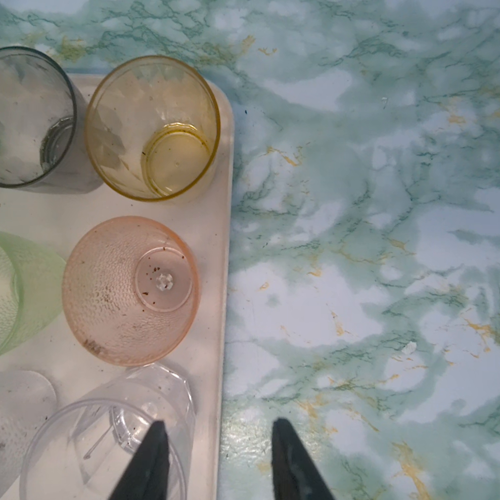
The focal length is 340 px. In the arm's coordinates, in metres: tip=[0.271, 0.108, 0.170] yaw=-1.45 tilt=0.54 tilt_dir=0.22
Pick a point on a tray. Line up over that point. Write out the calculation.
Tray: pixel (47, 218)
Going straight down, the gripper lands at: (226, 331)
Gap right in the picture: about -0.139 m
Gap up in the picture: about 0.080 m
Picture right, in the arm's axes = (cos(yaw), sin(yaw)) = (cos(-1.45), sin(-1.45)) = (0.121, -0.993)
Picture up, in the arm's axes = (-sin(yaw), cos(yaw)) = (0.993, 0.121)
Move = gap right * picture right + gap up * picture up = -0.139 * (0.121, -0.993) + 0.080 * (0.993, 0.121) = (0.063, 0.148) m
New position = tip + move = (0.271, 0.108) + (0.063, 0.148) = (0.334, 0.256) m
Length of the move = sqrt(0.063^2 + 0.148^2) = 0.161 m
Lined up already (within 0.02 m)? 0.161 >= 0.02, so no
